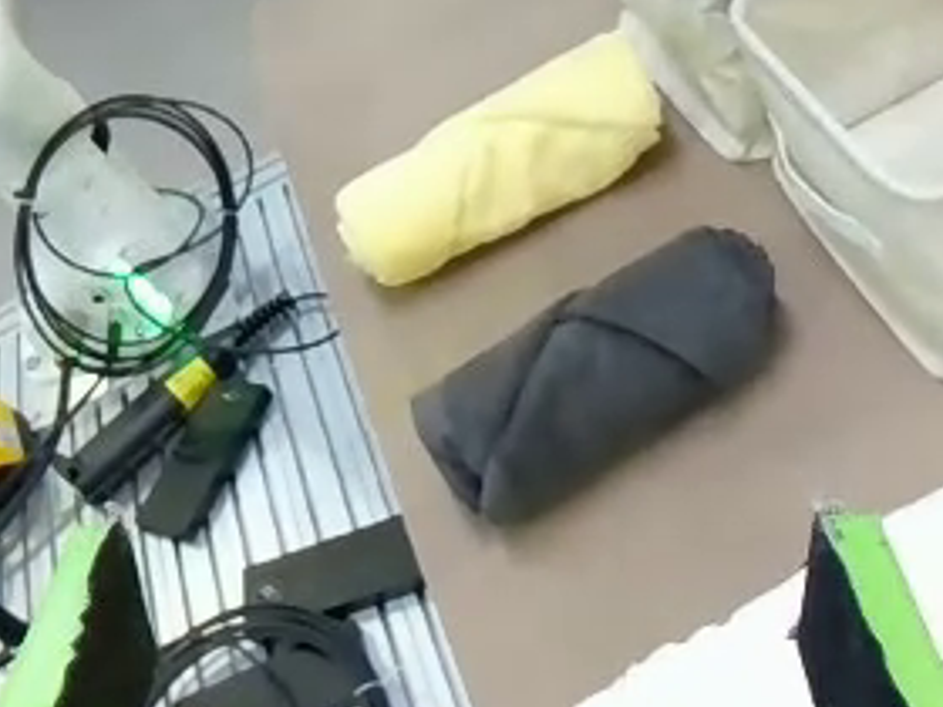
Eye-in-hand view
Operator: Any idea how wide the yellow towel is? Answer in a sentence.
Robot: Measured across, the yellow towel comes to 3.3 in.
Operator: What's your best estimate of how long the yellow towel is? Answer in a sentence.
Robot: The true length of the yellow towel, not its pixel size, is 8.7 in.
Operator: What's the camera depth reading for the yellow towel? Answer in a sentence.
Robot: Judging by eye, the yellow towel is 30.5 in from the camera.
